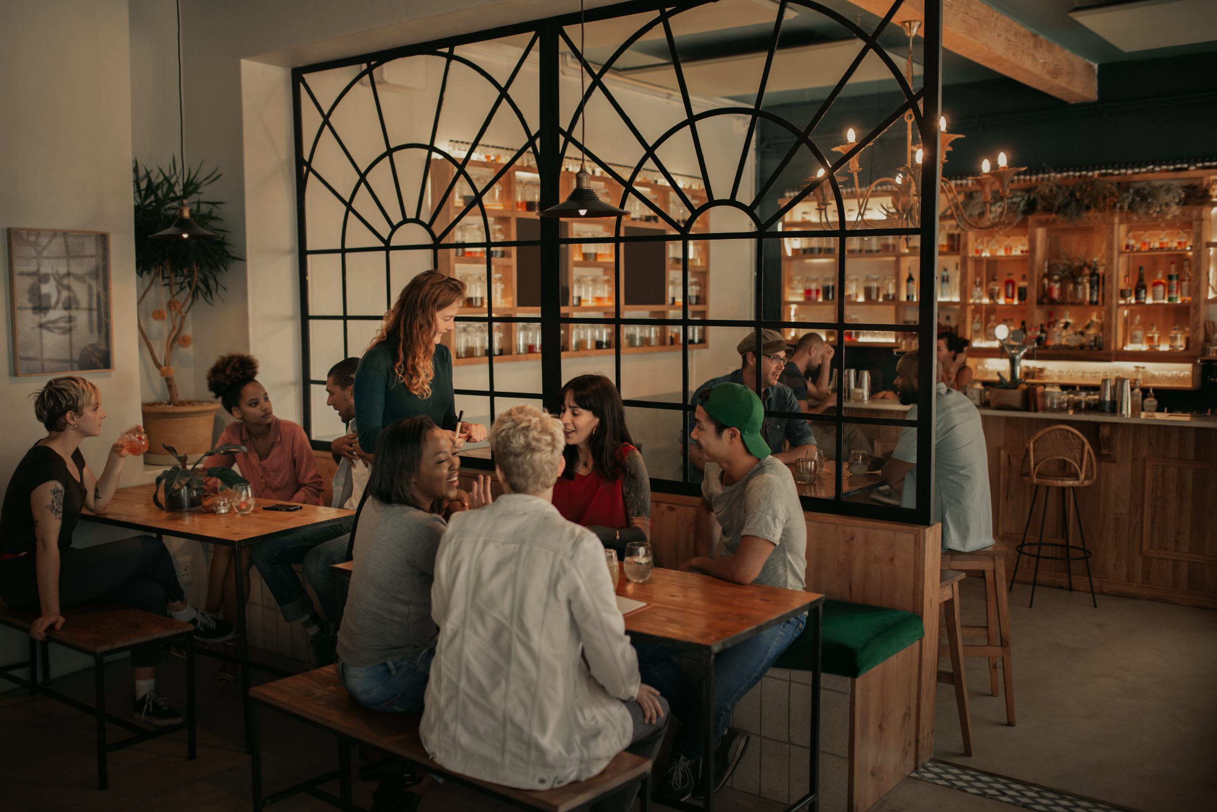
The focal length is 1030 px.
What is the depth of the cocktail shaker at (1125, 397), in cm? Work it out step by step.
Endpoints: (1123, 377), (1124, 417)
Real span ≈ 23.8 cm
Apparent span = √((1124 - 1123)² + (417 - 377)²) = 40 px
Distance from the camera = focal length · real span / apparent span = 1030 · 23.8 / 40 = 612.9 cm
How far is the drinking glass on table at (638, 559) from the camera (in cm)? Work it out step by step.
Endpoints: (638, 541), (638, 582)
Real span ≈ 12.0 cm
Apparent span = 582 - 541 = 41 px
Distance from the camera = focal length · real span / apparent span = 1030 · 12.0 / 41 = 301.5 cm
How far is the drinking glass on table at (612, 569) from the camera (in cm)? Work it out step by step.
Endpoints: (606, 548), (615, 590)
Real span ≈ 12.0 cm
Apparent span = √((615 - 606)² + (590 - 548)²) = 43 px
Distance from the camera = focal length · real span / apparent span = 1030 · 12.0 / 43 = 287.4 cm
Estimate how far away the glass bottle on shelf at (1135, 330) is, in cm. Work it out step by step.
Endpoints: (1137, 315), (1137, 350)
Real span ≈ 28.8 cm
Apparent span = 350 - 315 = 35 px
Distance from the camera = focal length · real span / apparent span = 1030 · 28.8 / 35 = 847.5 cm
